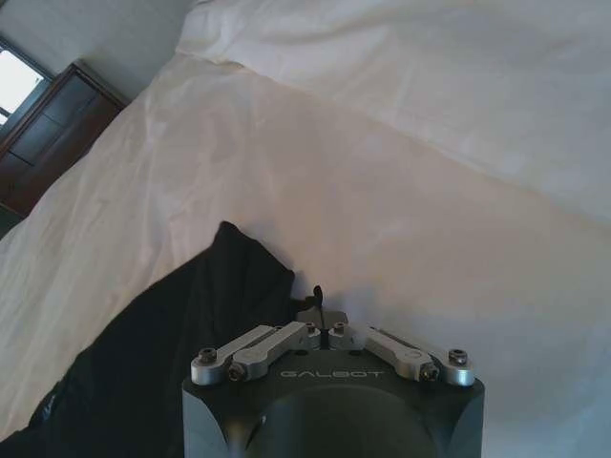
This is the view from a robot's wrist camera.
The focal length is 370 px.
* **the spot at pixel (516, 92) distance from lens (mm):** 172
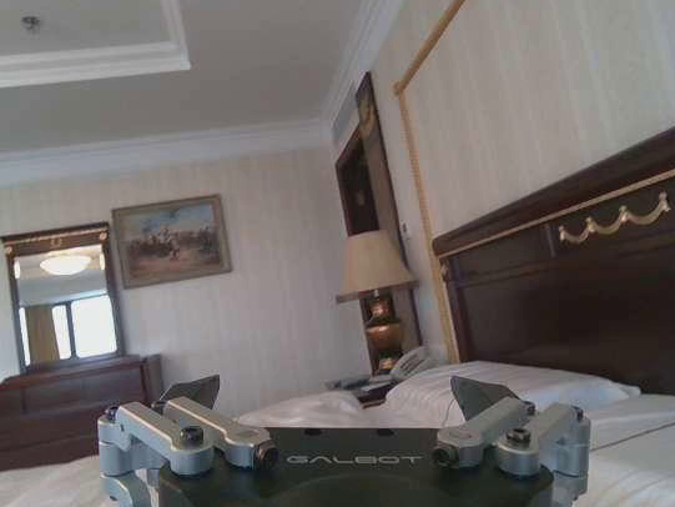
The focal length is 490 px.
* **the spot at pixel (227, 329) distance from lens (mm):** 3548
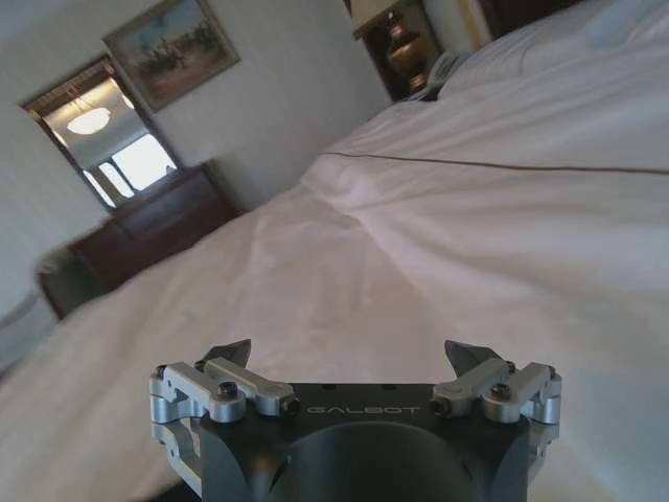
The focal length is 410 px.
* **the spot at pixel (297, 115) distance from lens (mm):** 3338
